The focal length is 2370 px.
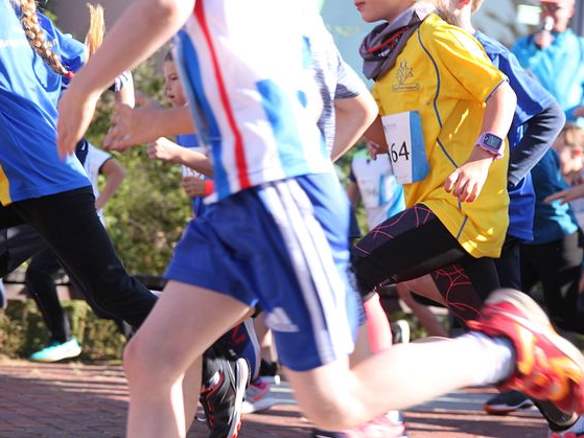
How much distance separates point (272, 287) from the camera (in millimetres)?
5605

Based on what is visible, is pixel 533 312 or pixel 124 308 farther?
pixel 124 308

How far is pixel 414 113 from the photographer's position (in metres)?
8.77

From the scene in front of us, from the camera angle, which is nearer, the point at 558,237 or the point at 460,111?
the point at 460,111

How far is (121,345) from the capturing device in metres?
16.8

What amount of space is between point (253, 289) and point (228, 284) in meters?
0.07

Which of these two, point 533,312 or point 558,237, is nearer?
point 533,312

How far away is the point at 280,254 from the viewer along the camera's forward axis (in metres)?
5.56

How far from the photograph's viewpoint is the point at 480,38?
9.30 m

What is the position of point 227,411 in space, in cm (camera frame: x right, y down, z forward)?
(-24, 71, 876)

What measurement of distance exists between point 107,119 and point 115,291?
9.96m

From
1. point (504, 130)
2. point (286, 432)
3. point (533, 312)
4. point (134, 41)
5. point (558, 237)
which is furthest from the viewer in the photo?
point (558, 237)

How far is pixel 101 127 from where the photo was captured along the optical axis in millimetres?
18244

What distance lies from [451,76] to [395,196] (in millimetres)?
6458

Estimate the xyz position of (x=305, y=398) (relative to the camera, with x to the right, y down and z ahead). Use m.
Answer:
(0.03, 0.44, 5.80)

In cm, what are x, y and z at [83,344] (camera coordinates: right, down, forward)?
(-147, 88, 1668)

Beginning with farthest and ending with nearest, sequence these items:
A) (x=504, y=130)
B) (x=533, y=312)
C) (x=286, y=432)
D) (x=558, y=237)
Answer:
(x=558, y=237) > (x=286, y=432) > (x=504, y=130) > (x=533, y=312)

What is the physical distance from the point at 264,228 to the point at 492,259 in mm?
3450

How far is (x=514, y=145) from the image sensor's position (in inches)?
369

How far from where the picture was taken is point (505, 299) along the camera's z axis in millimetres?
7035

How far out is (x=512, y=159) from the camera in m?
9.11

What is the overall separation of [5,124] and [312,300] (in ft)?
10.4

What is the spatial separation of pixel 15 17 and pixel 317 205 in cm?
332
